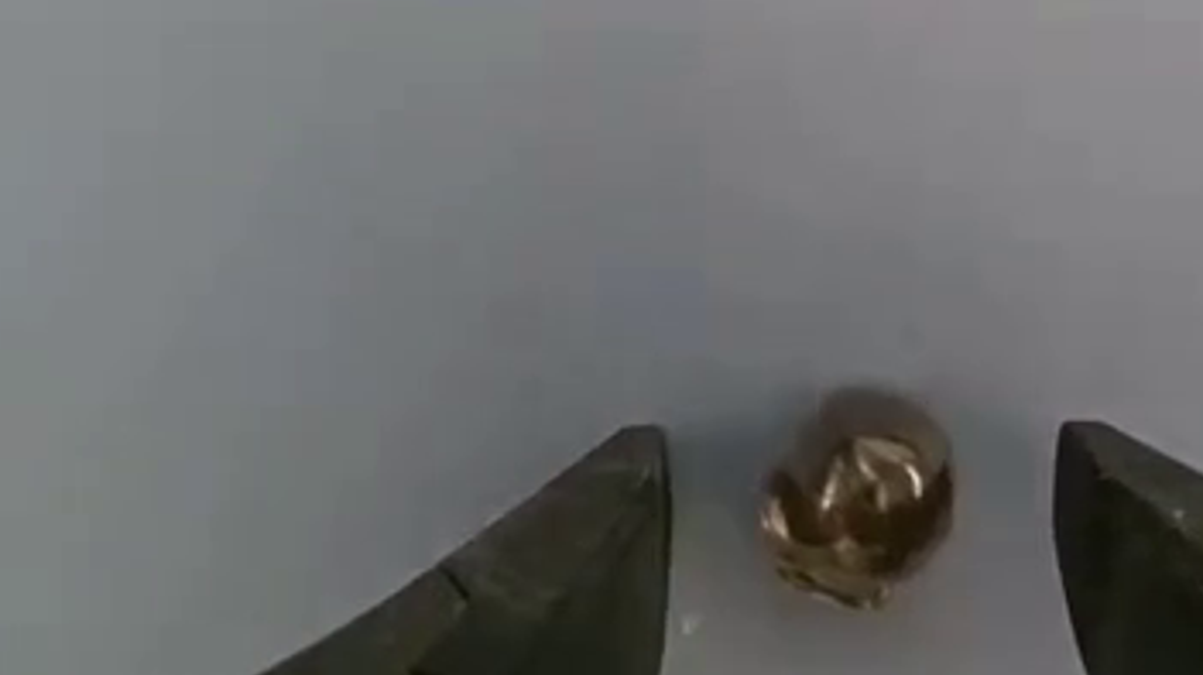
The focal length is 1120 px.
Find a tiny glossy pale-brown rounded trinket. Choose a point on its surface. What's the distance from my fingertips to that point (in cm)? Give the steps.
Where the fingertips would meet: at (864, 490), depth ≈ 10.9 cm
Tiny glossy pale-brown rounded trinket: at (855, 515), depth ≈ 10.2 cm
Forward = object depth − fingertip depth = 10.2 − 10.9 = -0.7 cm
Right of the fingertips ≈ -0.2 cm
Down from the fingertips ≈ 0.1 cm
Distance = √(forward² + right² + down²) = √((-0.7)² + (-0.2)² + 0.1²) = 0.7 cm
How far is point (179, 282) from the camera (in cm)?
10.4
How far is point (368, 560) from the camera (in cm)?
11.0
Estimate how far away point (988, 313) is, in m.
0.113
